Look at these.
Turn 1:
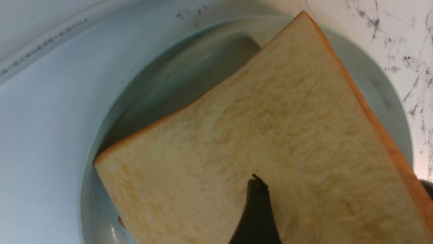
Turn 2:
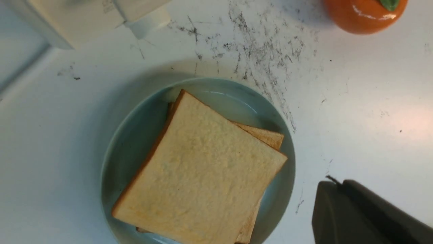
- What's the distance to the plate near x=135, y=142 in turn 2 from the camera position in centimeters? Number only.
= 27.0
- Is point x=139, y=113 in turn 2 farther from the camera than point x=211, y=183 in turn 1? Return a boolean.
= True
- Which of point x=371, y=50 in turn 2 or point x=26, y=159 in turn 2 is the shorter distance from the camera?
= point x=26, y=159 in turn 2
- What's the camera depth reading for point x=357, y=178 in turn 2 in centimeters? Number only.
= 37.0
